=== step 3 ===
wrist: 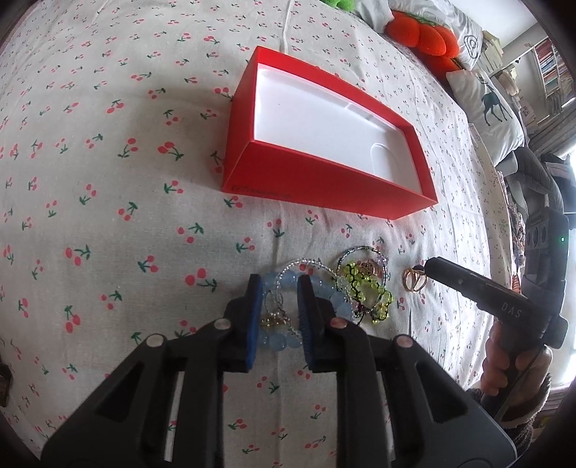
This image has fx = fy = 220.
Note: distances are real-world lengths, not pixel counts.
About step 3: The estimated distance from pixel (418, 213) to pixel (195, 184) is 24.3 centimeters.
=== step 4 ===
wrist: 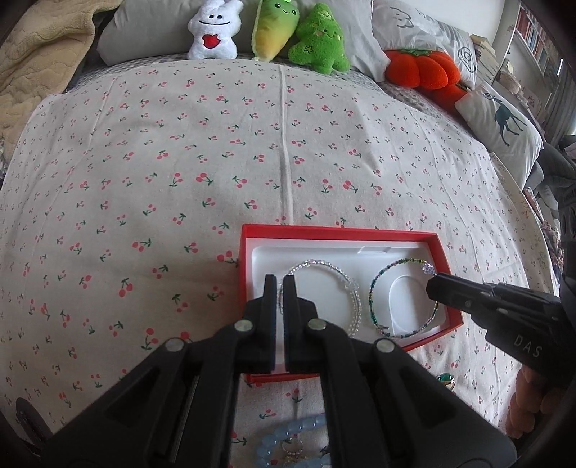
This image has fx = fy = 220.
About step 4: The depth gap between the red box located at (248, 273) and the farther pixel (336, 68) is 31.7 centimeters.
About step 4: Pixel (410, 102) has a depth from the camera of 50.7 centimeters.
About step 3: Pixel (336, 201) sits 15.8 centimeters from the camera.
